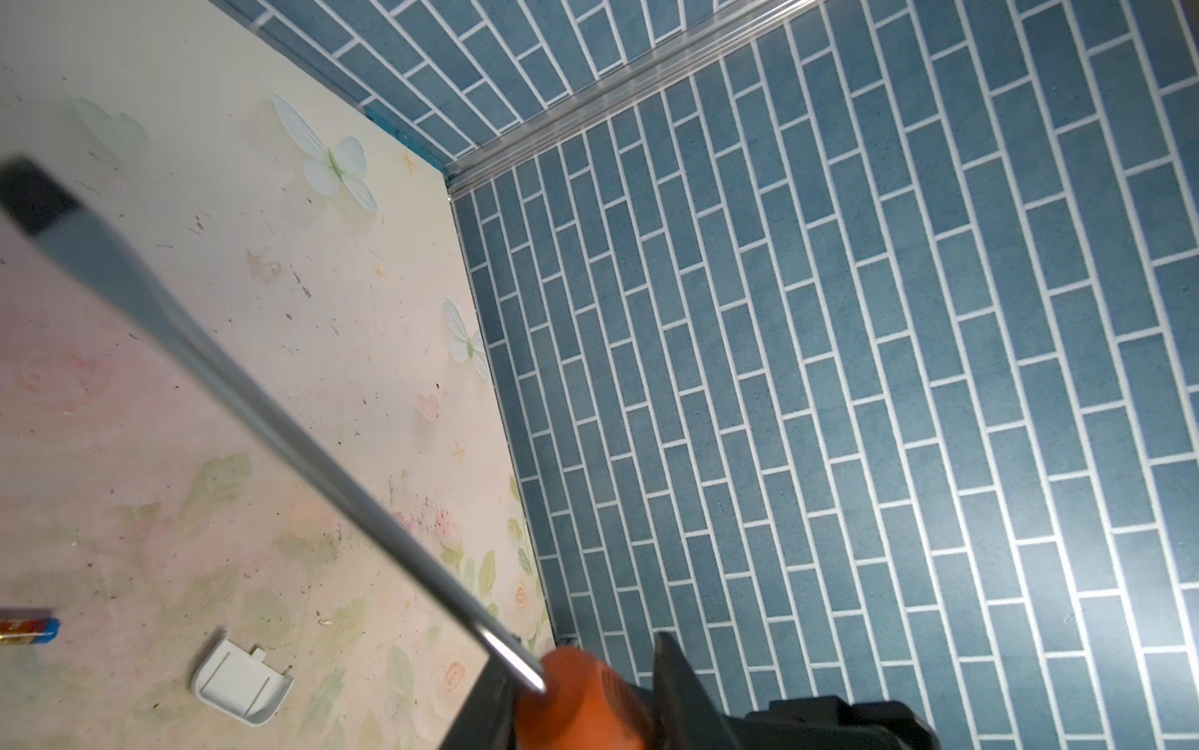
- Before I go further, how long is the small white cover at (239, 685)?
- Roughly 5.5cm
